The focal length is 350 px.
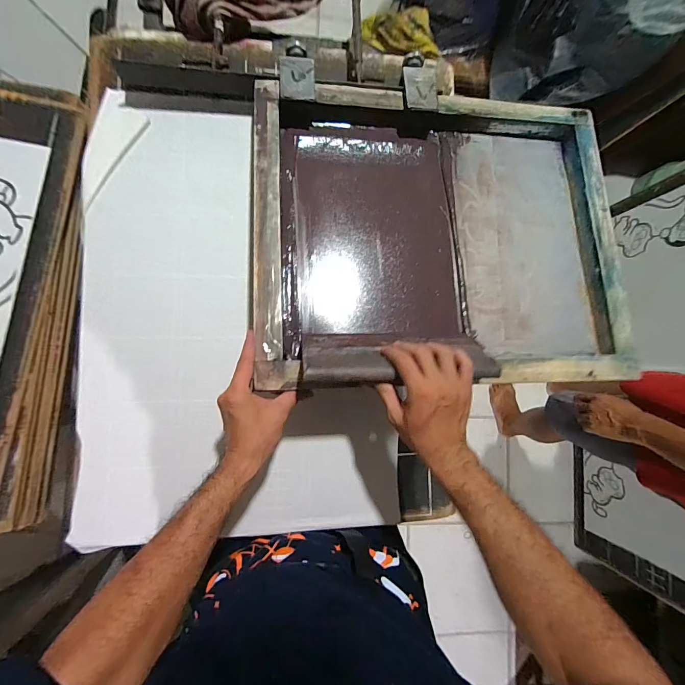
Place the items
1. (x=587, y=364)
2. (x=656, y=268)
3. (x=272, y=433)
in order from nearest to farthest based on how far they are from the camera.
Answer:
1. (x=272, y=433)
2. (x=587, y=364)
3. (x=656, y=268)

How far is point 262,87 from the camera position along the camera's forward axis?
530 mm

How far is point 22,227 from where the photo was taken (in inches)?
24.96

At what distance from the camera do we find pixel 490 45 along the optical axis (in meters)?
1.191

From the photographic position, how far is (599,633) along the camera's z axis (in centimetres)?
29.5

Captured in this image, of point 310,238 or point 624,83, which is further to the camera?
point 624,83

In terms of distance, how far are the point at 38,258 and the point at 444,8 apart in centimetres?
137.7

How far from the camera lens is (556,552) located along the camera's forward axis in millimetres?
344

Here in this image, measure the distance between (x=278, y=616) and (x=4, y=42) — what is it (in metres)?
1.557

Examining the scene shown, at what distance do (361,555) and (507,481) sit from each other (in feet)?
3.825

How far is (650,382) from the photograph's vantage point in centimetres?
67.4

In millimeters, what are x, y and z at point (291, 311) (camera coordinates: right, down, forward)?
(-74, -46, 512)

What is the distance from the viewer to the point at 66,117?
25.57 inches

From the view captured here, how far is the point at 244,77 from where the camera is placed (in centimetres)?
59.4

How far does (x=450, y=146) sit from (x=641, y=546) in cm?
139.4

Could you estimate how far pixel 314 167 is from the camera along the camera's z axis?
560mm

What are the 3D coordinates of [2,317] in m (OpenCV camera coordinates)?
(-0.602, -0.044, 0.624)

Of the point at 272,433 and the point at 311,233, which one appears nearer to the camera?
the point at 272,433

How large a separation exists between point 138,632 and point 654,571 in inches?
58.15

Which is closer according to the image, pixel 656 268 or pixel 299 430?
pixel 299 430

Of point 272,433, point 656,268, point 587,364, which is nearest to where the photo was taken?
point 272,433

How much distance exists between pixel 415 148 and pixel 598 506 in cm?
144.4

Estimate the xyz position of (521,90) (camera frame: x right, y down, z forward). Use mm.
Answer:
(599, -842, 1174)
